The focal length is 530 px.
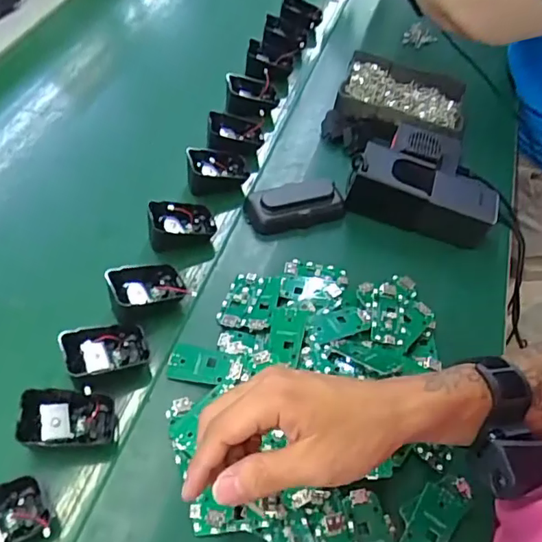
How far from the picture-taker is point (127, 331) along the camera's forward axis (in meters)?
0.472

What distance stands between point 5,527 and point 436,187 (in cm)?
49.6

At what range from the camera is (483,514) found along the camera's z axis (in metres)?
0.420

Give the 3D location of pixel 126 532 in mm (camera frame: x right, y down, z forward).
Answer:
(-104, 187, 382)

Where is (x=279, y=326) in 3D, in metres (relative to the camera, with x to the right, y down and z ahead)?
(0.008, 0.050, 0.481)

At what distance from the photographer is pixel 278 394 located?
0.986ft

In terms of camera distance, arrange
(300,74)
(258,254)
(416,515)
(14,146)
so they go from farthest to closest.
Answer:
(300,74) → (14,146) → (258,254) → (416,515)

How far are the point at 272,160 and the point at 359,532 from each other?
0.415 m

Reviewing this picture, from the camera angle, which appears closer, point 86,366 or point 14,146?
point 86,366

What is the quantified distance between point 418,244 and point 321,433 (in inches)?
13.93

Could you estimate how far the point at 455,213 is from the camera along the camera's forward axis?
1.897 ft

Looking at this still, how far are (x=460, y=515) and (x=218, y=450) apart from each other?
229 mm

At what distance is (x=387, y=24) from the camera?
86.4 centimetres

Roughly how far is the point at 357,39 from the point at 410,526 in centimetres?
71.3

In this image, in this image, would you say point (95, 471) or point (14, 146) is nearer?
point (95, 471)

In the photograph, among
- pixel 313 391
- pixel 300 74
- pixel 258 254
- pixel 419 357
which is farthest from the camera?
pixel 300 74

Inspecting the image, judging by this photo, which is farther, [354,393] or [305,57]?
[305,57]

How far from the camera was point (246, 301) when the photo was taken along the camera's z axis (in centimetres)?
50.7

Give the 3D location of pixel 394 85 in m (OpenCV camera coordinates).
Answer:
(0.170, -0.257, 0.737)

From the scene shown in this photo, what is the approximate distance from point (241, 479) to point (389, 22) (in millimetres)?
806

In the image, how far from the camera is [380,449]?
30.5 centimetres

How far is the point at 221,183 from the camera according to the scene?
0.595 metres

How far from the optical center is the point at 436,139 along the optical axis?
63.6cm
